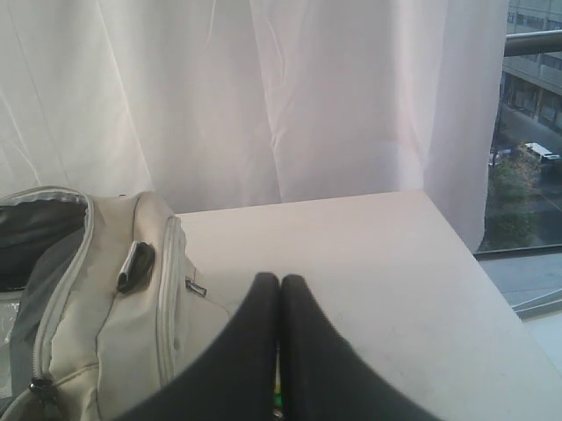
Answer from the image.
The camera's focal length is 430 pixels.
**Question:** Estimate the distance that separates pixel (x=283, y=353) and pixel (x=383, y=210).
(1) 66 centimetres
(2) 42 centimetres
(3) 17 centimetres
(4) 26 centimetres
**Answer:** 1

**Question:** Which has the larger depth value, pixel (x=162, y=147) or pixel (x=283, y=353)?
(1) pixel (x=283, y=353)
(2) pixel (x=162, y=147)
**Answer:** 2

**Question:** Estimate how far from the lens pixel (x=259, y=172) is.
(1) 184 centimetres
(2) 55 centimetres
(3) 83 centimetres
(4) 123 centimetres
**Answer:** 3

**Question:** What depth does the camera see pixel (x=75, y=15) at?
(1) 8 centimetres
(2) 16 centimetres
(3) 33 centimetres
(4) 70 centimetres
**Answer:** 4

